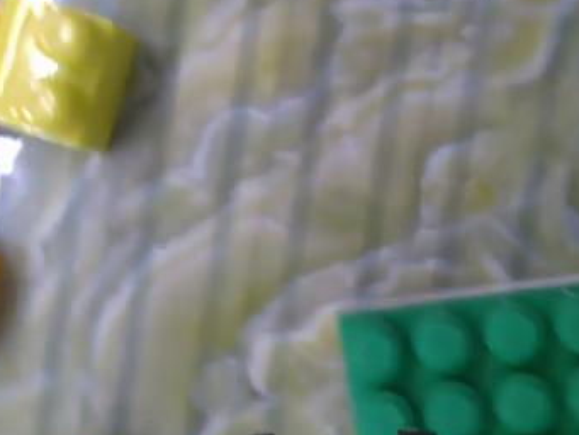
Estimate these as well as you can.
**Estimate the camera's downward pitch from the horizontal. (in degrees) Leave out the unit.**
84

